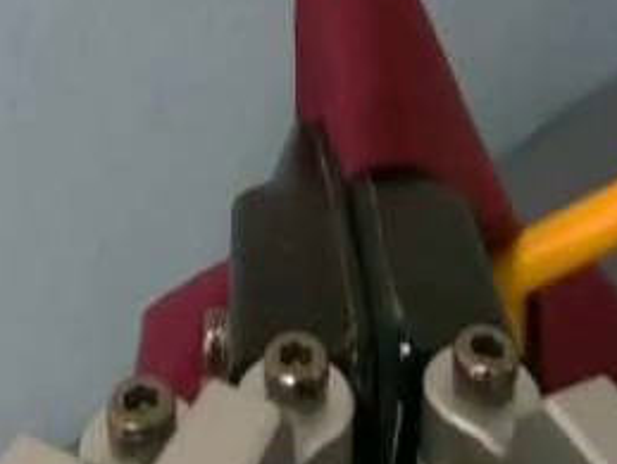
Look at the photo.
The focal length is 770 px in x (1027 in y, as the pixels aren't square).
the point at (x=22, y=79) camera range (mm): 478
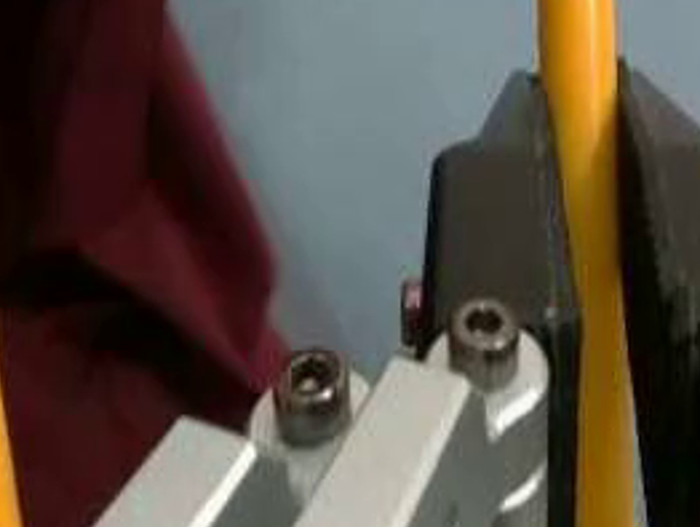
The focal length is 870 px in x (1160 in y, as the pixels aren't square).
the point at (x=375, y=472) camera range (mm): 72
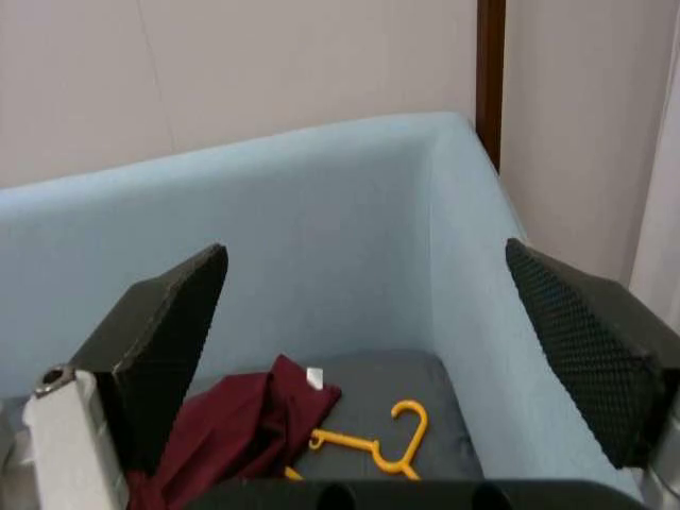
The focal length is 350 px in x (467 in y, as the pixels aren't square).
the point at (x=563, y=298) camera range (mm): 94
